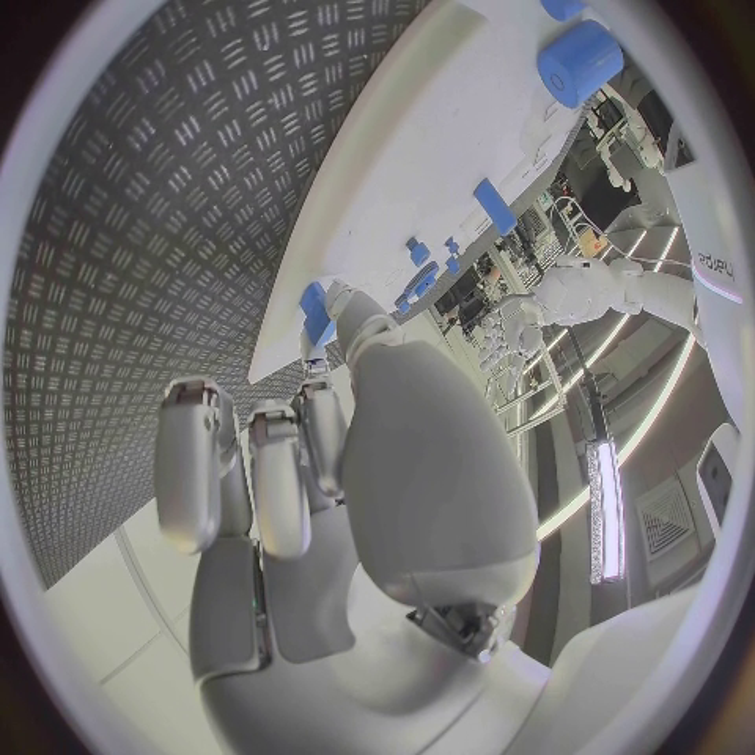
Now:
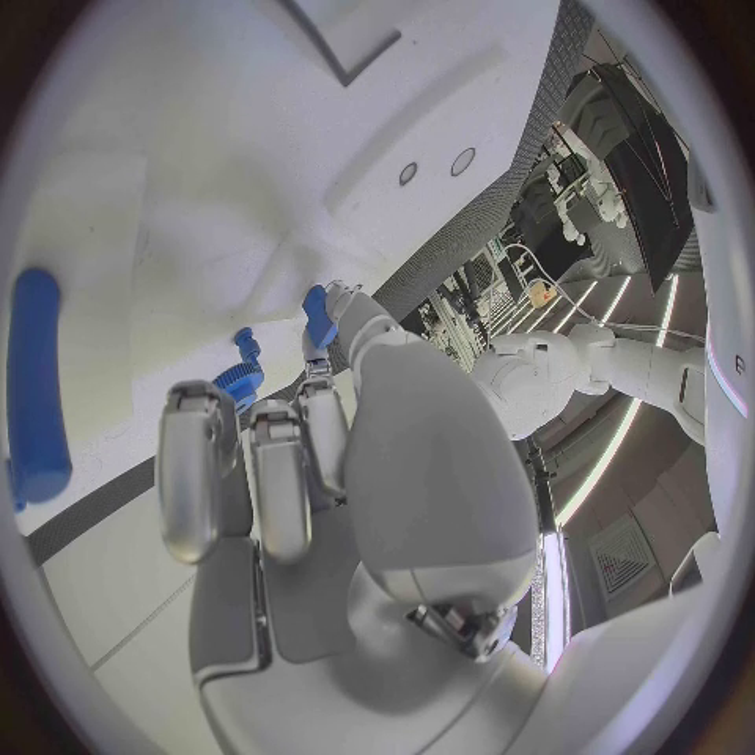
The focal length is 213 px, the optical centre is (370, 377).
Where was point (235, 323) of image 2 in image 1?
[452, 233]
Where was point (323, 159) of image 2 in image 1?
[506, 172]
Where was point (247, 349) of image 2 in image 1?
[453, 248]
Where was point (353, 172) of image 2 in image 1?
[510, 175]
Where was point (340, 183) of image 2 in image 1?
[506, 179]
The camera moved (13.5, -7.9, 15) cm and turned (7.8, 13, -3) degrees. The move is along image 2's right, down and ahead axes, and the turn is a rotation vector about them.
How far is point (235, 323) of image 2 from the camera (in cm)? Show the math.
Match in image 1: (452, 233)
Lens distortion: too large to triangulate
Depth by eye ~ 11.4 cm
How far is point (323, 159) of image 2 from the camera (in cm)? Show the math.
Match in image 1: (506, 172)
Lens distortion: too large to triangulate
Depth by eye ~ 6.7 cm
